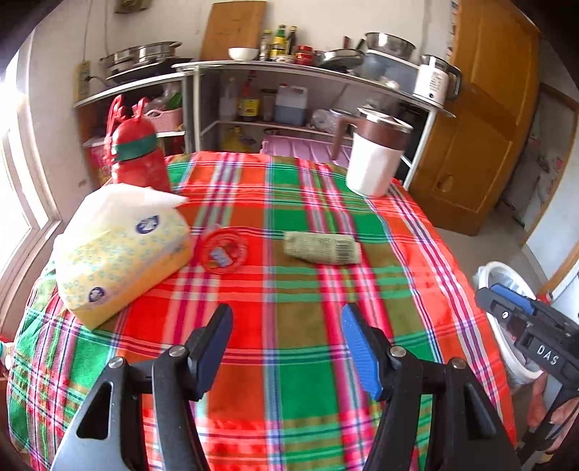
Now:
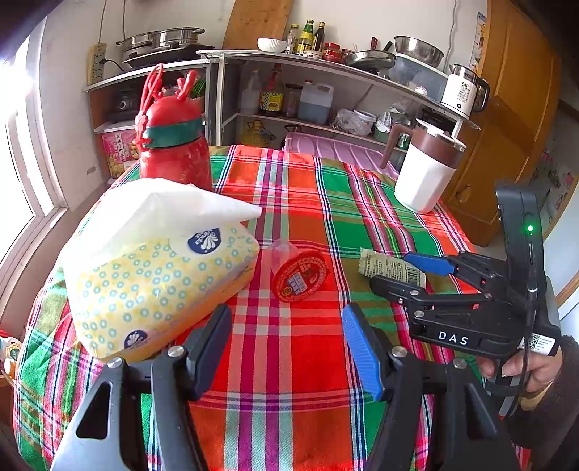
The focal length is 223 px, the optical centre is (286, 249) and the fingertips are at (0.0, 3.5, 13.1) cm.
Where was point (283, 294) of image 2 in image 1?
[210, 267]
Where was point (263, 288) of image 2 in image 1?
[199, 265]
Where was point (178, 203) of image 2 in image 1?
[126, 199]
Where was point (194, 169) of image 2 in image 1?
[152, 175]
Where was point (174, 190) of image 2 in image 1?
[126, 190]
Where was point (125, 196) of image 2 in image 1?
[95, 198]
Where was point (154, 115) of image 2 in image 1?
[118, 135]
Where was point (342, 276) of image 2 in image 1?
[269, 253]
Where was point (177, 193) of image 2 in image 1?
[127, 192]
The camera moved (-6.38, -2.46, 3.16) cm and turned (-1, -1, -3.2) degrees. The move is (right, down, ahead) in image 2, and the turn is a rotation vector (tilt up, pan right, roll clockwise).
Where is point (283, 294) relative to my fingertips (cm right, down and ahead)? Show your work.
In image 1: (210, 267)
Lens distortion: small
Corrected for the turn = (210, 267) rotated by (1, 1, 3.2) degrees = (214, 259)
Disparity in x = 214 − 283 = -69 px
Pixels from centre = 214 − 286 = -72 px
Depth = (focal length × move right − pixels from centre × move ahead) / disparity = (223 × (-6.38) − (-72) × 3.16) / (-69) = (-1422.74 − (-227.52)) / (-69) = -1195.22 / (-69) = 17.3 cm
Right of the camera = (x − centre x) × depth / focal length = (283 − 286) × 17.3 / 223 = -0.2 cm
Down from the camera = (y − centre y) × depth / focal length = (294 − 249) × 17.3 / 223 = 3.5 cm
Offset = (right, down, depth) − fingertips = (-0.2, 3.5, 17.3) − (0.0, 3.5, 13.1) = (-0.2, 0.0, 4.2) cm
Between the fingers? no
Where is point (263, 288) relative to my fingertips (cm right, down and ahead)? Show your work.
In image 1: (199, 265)
Lens distortion: too large to triangulate
Estimated depth ≈ 17.9 cm
Right of the camera = (x − centre x) × depth / focal length = (263 − 286) × 17.9 / 223 = -1.8 cm
Down from the camera = (y − centre y) × depth / focal length = (288 − 249) × 17.9 / 223 = 3.1 cm
Offset = (right, down, depth) − fingertips = (-1.8, 3.1, 17.9) − (0.0, 3.5, 13.1) = (-1.8, -0.4, 4.8) cm
Between the fingers? no
